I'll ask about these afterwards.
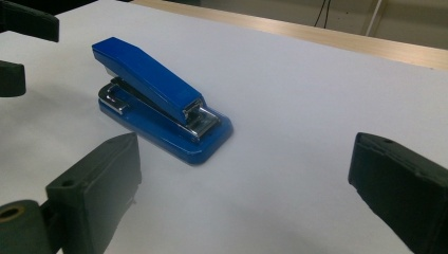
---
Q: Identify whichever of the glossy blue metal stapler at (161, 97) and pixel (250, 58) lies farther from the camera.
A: pixel (250, 58)
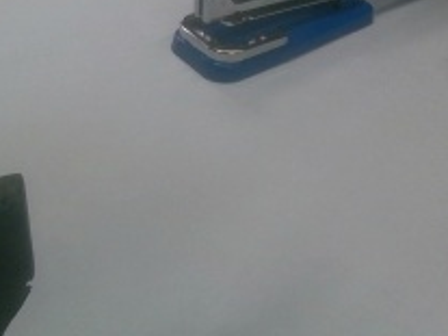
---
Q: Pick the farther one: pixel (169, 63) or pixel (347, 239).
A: pixel (169, 63)
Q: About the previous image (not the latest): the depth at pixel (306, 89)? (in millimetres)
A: 223 millimeters
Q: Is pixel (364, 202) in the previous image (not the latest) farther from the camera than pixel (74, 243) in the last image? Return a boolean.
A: false
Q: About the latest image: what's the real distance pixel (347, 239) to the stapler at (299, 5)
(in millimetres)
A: 159 millimeters
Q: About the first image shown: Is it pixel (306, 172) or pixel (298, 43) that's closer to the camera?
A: pixel (306, 172)
